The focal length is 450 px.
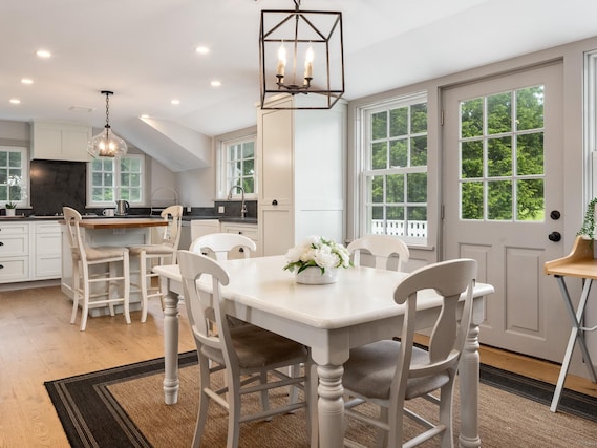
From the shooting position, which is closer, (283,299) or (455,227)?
(283,299)

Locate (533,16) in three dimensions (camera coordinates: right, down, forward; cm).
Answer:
(138, -122, 264)

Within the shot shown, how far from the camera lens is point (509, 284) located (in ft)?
10.6

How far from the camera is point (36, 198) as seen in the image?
6583mm

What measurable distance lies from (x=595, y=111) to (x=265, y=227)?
2833 mm

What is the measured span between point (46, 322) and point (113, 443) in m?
2.60

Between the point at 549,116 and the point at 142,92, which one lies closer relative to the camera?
the point at 549,116

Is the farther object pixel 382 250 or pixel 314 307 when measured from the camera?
pixel 382 250

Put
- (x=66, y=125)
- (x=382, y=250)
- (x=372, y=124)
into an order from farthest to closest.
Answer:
1. (x=66, y=125)
2. (x=372, y=124)
3. (x=382, y=250)

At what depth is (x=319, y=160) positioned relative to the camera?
4247mm

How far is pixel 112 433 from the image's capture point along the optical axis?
214cm

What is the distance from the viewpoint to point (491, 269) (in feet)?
11.0

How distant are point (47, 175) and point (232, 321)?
5444 millimetres

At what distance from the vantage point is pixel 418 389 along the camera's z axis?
155 centimetres

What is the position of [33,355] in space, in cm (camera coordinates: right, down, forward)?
(-190, 94, 327)

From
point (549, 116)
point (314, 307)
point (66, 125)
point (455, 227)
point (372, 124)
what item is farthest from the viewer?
point (66, 125)

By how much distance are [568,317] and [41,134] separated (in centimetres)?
662

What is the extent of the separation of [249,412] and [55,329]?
7.98 feet

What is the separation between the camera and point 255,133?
5.96 meters

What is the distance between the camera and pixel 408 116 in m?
3.94

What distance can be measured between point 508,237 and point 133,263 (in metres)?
3.53

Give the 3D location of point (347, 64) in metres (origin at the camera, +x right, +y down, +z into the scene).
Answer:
(0.40, -1.29, 3.66)

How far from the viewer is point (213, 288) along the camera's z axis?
171cm
